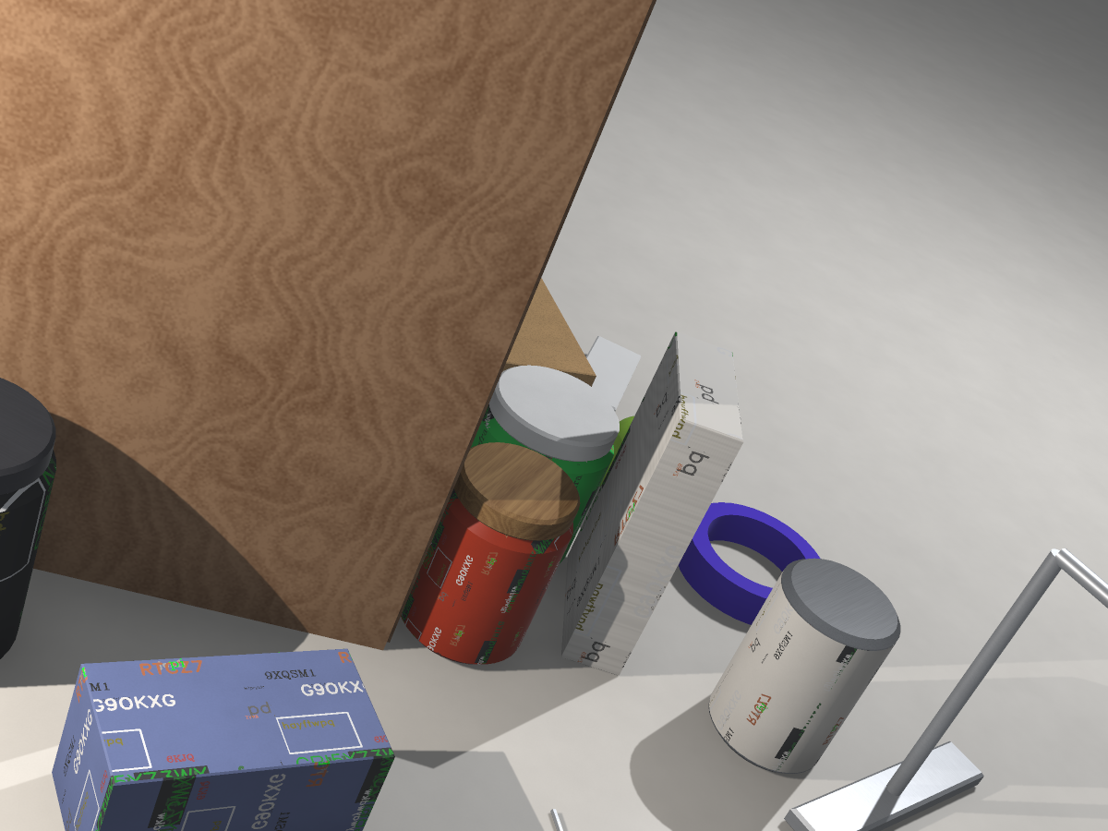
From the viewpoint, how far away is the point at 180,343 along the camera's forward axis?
0.70m

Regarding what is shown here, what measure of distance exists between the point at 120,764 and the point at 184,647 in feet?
0.55

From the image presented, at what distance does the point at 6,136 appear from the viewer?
635 millimetres

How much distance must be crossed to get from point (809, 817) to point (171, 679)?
1.217ft

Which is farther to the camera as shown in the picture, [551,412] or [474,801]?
[551,412]

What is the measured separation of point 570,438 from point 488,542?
0.367ft

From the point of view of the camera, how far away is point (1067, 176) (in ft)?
7.37

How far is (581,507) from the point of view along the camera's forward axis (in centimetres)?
89.8

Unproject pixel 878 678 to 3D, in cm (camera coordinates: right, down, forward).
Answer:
(21.6, 17.5, 96.6)

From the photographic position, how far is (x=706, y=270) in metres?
1.42

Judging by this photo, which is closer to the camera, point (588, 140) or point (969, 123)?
point (588, 140)

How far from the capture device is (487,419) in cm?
88.1

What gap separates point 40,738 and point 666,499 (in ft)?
1.12

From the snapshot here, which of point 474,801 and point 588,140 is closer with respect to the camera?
point 588,140

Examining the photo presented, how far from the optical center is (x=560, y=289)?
1.27 m

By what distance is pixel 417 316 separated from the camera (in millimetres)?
697

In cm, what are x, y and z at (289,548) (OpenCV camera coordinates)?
(-14.0, 7.1, 77.0)
